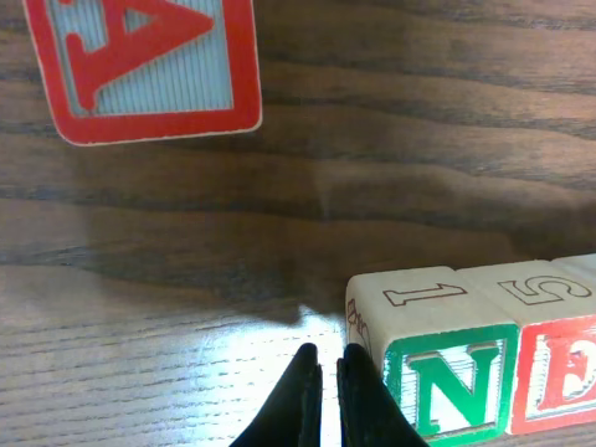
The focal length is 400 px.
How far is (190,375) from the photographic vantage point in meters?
0.106

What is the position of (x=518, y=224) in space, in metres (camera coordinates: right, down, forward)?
(0.061, 0.000, 0.107)

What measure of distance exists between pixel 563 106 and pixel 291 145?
0.234 feet

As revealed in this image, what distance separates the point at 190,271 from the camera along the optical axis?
0.323 ft

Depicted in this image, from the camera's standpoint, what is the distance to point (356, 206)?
0.099 meters

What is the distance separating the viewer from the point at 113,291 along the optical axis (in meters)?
0.097

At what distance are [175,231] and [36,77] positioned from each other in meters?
0.041

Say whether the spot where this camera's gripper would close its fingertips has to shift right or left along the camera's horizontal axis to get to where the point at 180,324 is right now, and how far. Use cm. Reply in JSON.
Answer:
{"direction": "left", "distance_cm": 3.5}

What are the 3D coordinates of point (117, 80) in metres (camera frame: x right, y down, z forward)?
(-0.025, -0.020, 0.058)

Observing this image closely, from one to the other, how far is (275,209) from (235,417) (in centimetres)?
6.0

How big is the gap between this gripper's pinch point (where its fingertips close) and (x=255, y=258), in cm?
3.0

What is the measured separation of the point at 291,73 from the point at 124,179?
4.3 centimetres

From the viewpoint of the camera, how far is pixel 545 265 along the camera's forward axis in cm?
10.7

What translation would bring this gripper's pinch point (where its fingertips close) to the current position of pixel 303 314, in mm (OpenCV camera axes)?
(-4, -10, 11)

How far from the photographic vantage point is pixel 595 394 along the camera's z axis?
0.087 m

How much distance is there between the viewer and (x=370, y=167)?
0.097m

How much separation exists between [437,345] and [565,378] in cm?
3.4

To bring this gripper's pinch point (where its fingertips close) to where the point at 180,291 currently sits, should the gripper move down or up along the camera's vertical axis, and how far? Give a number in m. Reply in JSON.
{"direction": "up", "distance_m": 0.017}

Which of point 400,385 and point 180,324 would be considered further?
point 180,324

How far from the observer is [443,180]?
0.100 metres

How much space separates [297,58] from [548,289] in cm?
8.0

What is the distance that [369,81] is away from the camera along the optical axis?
91 mm

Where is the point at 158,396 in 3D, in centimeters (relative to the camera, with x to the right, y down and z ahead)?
(-3.6, 4.5, 10.7)

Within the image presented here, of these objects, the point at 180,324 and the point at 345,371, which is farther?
the point at 180,324
